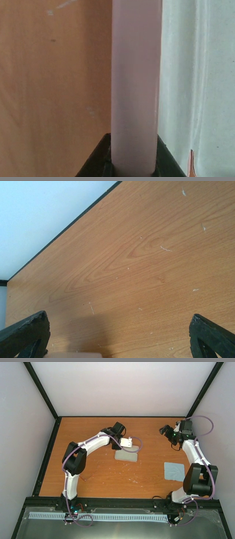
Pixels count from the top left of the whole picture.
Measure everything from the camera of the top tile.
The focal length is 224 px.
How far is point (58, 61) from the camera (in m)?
0.19
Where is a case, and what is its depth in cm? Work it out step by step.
Location: (134, 41)
Edges: (112, 63), (159, 64)
Size in pixels = sqrt((159 - 112)**2 + (64 - 63)**2) = 47 px
Actual size ~ 1.4 cm
Distance from the camera = focal length * actual size / size in pixels = 224 * 1.4 / 47 = 6.7 cm
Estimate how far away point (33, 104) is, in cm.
21.1
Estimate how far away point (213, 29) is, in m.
0.13
